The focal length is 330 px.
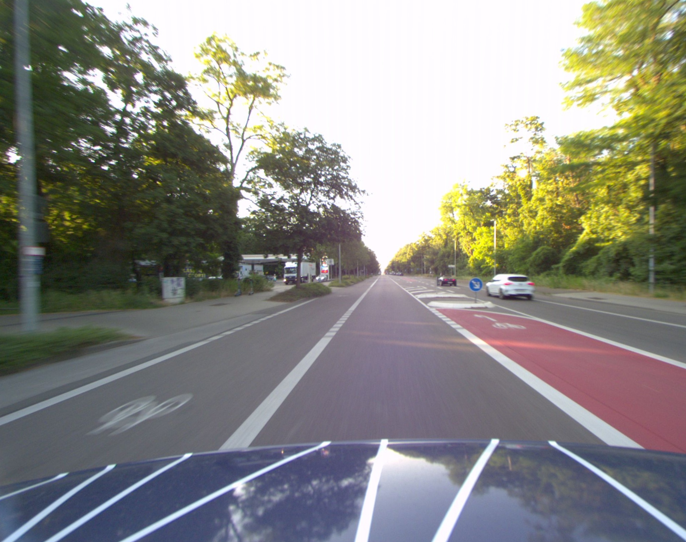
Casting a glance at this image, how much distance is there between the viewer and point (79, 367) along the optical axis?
748cm

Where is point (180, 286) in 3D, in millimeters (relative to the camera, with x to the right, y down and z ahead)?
(-8532, 850, 18947)

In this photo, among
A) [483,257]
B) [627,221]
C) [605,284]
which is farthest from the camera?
[483,257]

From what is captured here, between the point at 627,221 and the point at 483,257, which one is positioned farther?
the point at 483,257

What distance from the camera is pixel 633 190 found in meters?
19.0

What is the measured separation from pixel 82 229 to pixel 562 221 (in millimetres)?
42574

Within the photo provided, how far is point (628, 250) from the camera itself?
65.3ft

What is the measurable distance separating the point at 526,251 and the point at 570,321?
1124 inches

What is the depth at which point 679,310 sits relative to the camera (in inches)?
439

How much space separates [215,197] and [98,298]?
7.70 m

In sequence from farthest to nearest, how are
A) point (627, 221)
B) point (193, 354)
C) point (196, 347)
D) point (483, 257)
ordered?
point (483, 257) → point (627, 221) → point (196, 347) → point (193, 354)

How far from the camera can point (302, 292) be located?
22141 mm

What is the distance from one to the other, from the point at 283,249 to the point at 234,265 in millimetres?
8949

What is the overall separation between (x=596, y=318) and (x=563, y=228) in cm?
2597

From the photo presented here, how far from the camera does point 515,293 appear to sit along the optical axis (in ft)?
50.2

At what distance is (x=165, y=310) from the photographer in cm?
1700

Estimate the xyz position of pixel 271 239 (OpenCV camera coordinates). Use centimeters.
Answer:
(-432, -195, 2144)

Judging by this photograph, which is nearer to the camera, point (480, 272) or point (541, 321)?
point (541, 321)

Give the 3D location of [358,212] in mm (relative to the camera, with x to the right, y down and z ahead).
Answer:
(1204, -3821, 21447)

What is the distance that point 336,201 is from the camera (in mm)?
25266

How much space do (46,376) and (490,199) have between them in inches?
2534

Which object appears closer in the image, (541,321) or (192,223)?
(541,321)

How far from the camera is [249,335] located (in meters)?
9.87
